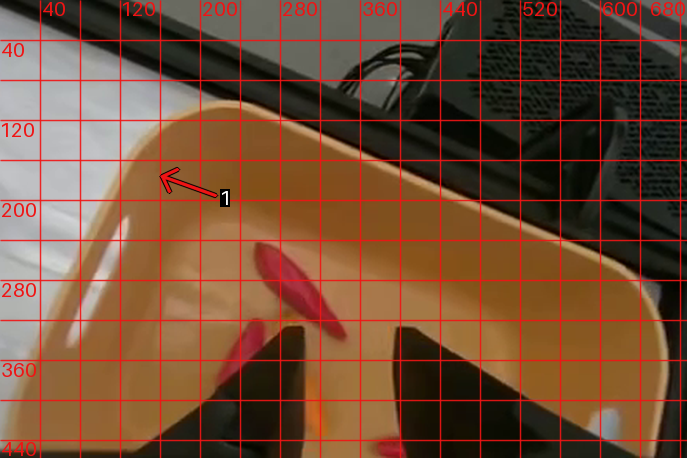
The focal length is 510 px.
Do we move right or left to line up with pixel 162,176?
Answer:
left
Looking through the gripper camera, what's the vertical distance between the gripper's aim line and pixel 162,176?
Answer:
up: 1.9 cm
